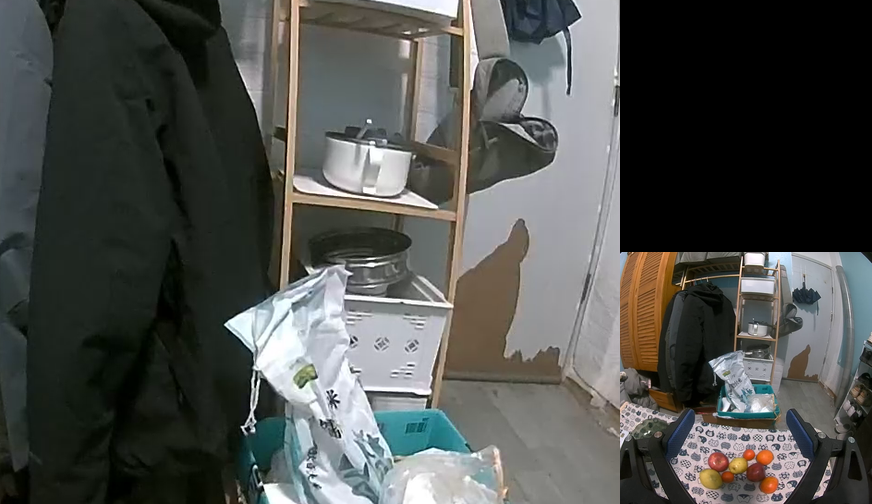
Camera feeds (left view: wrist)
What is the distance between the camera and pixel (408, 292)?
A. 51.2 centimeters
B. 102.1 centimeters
B. 102.1 centimeters
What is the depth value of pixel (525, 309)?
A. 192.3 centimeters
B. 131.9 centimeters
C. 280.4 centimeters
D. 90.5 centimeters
A. 192.3 centimeters
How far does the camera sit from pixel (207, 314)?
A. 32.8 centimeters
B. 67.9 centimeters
B. 67.9 centimeters
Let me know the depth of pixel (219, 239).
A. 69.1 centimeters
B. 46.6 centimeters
A. 69.1 centimeters
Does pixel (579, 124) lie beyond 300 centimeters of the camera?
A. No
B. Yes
A. No
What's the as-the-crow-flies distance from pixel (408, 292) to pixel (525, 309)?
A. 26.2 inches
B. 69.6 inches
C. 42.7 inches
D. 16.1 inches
C. 42.7 inches
